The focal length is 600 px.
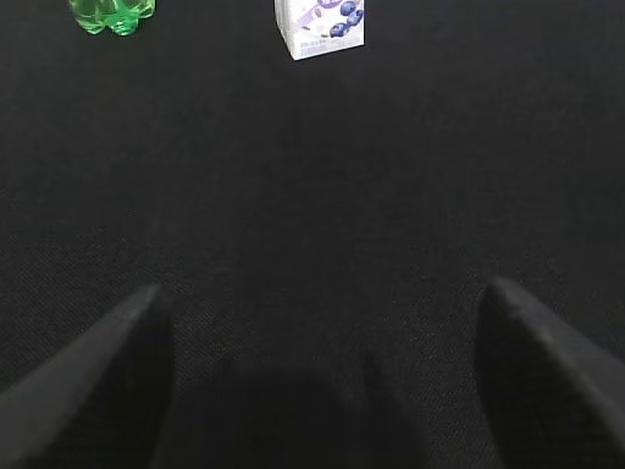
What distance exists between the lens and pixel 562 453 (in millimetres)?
85

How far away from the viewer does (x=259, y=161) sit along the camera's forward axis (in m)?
0.33

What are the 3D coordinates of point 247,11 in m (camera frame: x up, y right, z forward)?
(0.153, -0.045, 0.408)

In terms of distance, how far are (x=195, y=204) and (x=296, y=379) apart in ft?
0.36

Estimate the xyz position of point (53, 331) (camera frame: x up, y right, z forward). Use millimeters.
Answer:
(-43, -115, 275)

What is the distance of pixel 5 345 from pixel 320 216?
0.15m

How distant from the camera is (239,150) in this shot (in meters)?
0.33

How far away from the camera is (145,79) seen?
0.37 metres

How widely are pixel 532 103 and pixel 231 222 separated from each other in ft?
0.62

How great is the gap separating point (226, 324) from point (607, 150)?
224mm

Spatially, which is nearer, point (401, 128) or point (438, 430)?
point (438, 430)

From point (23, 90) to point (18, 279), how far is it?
0.14 metres

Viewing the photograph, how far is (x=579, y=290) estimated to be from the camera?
276 mm

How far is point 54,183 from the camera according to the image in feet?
1.07

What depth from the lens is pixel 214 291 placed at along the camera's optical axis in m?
0.28

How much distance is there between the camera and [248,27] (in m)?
0.40

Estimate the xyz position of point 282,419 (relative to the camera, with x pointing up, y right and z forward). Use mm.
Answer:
(-75, -12, 249)

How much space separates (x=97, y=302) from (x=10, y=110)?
152mm

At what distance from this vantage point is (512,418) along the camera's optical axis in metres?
0.10
